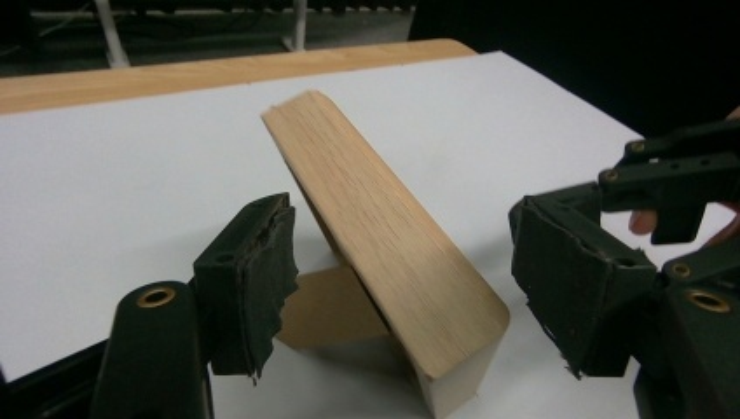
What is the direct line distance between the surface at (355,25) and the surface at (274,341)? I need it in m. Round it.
2.30 meters
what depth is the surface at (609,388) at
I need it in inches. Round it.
9 inches
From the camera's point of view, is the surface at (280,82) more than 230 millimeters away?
yes
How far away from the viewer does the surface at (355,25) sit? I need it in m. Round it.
2.20 meters
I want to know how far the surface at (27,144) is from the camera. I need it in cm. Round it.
27 centimeters
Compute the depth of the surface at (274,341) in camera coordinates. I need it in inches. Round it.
8 inches
